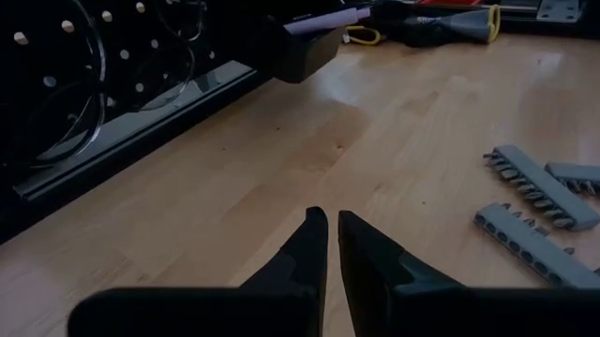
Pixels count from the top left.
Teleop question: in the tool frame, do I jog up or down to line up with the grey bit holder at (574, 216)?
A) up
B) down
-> B) down
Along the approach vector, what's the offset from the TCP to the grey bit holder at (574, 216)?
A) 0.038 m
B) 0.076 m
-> B) 0.076 m
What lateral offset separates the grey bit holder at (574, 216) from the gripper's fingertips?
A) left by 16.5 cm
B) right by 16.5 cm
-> B) right by 16.5 cm
